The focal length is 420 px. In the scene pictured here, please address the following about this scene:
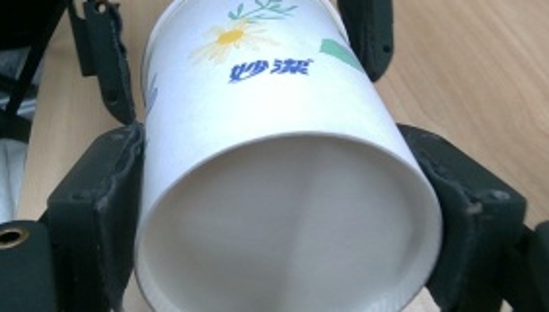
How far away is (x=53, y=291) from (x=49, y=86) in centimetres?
30.2

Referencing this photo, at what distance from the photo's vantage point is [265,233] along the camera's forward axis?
0.244 feet

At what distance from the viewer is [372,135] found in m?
0.07

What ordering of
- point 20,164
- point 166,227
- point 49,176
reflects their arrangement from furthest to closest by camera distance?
point 20,164 > point 49,176 > point 166,227

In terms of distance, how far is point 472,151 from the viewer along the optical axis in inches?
9.73

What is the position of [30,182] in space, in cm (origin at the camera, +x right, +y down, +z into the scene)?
(-15.7, 1.7, 25.8)

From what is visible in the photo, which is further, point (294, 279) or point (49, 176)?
point (49, 176)

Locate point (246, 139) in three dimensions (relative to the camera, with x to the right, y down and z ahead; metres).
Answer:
(-0.004, -0.003, 0.063)

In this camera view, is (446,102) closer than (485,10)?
Yes

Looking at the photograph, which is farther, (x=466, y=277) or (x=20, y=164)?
(x=20, y=164)

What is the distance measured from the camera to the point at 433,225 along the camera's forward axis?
76 millimetres

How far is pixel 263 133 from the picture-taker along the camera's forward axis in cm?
6.3

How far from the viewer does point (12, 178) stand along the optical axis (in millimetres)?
283

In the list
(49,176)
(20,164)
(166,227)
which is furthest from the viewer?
(20,164)

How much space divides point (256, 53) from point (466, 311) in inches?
2.31

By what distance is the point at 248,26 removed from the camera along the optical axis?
0.285 feet

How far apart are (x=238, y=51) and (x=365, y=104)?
0.03m

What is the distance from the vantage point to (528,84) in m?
0.27

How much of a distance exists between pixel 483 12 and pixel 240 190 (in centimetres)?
31.3

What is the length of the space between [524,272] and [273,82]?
4.9 cm

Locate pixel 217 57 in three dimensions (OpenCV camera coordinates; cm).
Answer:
(-1.1, -1.9, 8.2)

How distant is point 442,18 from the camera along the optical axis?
31.8 cm

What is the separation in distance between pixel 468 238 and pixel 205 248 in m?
0.04
